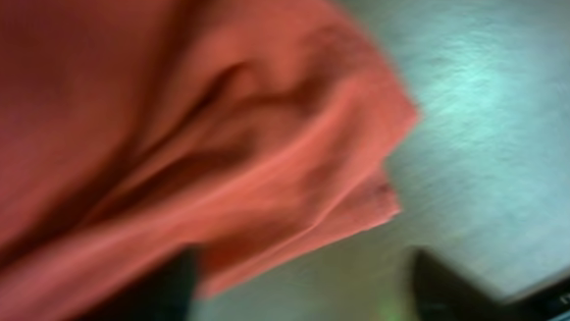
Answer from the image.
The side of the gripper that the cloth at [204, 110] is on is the left.
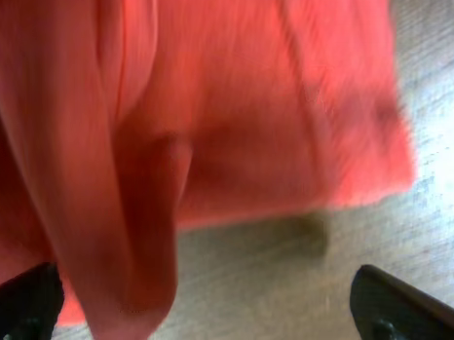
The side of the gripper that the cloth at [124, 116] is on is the left.
